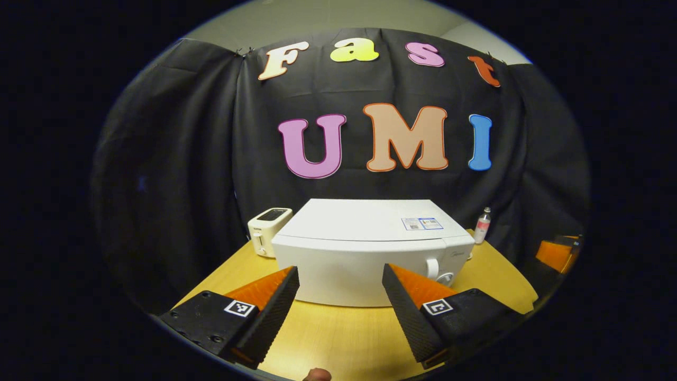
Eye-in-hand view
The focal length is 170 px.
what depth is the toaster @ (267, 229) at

55.0 centimetres.

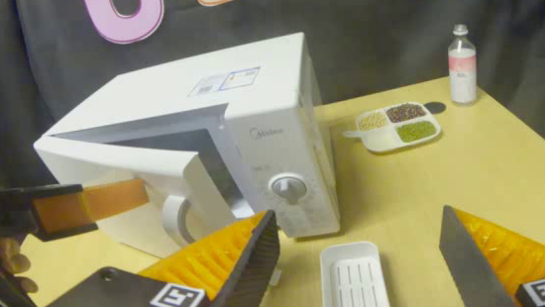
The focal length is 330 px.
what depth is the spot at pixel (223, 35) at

69.9 centimetres.

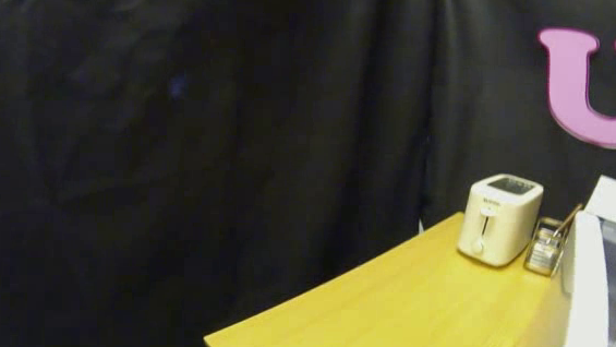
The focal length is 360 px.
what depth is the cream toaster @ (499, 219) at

60.7 centimetres.

